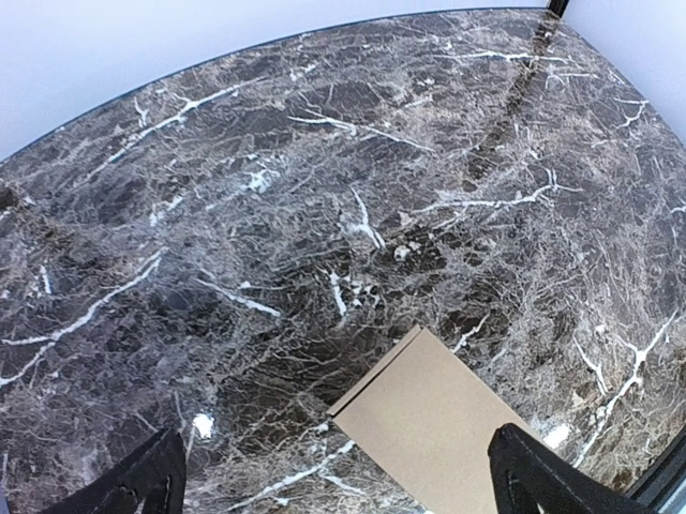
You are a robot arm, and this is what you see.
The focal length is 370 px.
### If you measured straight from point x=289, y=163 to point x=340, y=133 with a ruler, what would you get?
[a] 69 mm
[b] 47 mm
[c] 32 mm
[a]

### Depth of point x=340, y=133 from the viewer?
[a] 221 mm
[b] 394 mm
[b]

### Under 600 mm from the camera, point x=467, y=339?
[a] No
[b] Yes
[b]

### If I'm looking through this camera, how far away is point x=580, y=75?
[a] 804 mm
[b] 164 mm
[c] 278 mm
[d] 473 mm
[d]

